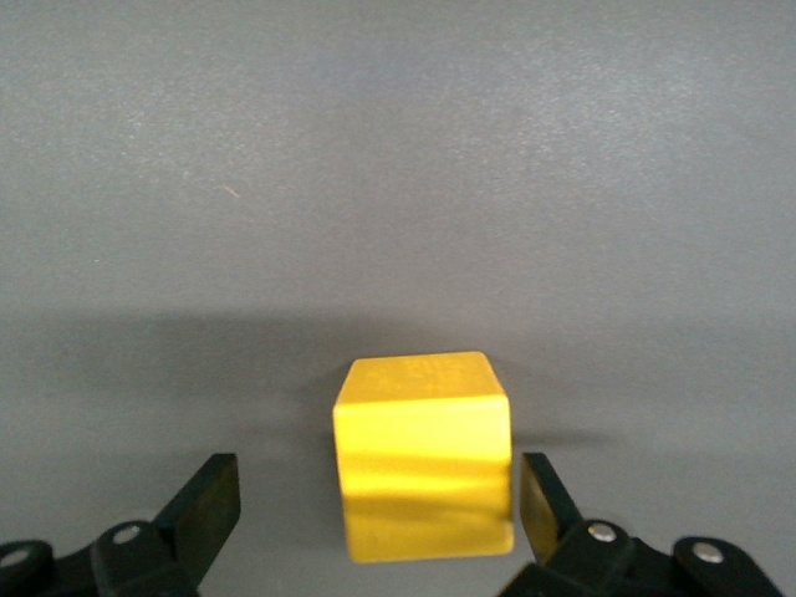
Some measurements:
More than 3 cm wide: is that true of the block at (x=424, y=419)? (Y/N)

Y

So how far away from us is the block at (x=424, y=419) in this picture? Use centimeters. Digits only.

13.3

